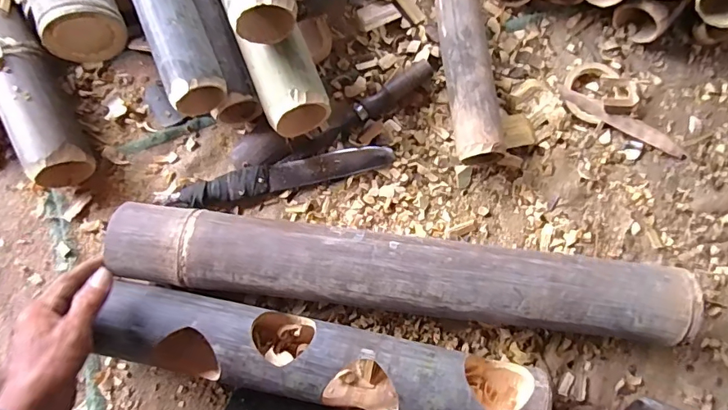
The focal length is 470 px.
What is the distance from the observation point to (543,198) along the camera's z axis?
570 mm

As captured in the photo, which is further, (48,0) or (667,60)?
(667,60)

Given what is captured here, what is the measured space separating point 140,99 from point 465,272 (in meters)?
0.455

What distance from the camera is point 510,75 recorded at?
0.598 meters

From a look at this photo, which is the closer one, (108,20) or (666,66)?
(108,20)

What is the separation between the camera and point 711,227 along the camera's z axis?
1.843 feet

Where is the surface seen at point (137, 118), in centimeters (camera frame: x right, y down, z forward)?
(-28.5, -10.9, 59.7)

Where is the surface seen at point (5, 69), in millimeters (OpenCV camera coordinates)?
(-401, -152, 534)

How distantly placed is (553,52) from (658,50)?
0.442 feet

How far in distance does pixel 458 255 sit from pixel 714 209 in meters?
0.341

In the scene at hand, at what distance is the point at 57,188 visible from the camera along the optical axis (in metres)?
0.572

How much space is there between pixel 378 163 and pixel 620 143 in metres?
0.302

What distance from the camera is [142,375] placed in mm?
543

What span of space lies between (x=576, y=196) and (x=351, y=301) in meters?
0.305

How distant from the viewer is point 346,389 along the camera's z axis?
0.514 meters

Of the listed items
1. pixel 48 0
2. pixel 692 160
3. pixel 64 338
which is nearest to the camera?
pixel 64 338

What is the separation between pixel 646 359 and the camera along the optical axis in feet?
1.756

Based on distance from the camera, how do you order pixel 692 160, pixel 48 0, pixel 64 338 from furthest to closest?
1. pixel 692 160
2. pixel 48 0
3. pixel 64 338

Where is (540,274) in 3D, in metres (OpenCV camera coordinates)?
(0.183, 0.071, 0.482)

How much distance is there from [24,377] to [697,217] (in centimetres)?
71.9

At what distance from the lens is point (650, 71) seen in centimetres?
59.6

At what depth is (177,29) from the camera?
48.2 cm

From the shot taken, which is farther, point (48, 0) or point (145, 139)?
point (145, 139)
